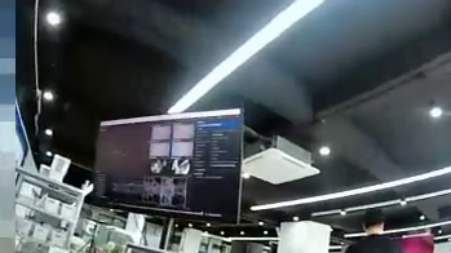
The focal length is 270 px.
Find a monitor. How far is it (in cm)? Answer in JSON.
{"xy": [164, 163], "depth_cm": 90.9}
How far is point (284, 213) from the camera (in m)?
5.506
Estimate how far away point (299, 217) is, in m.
5.651
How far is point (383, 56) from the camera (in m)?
1.930
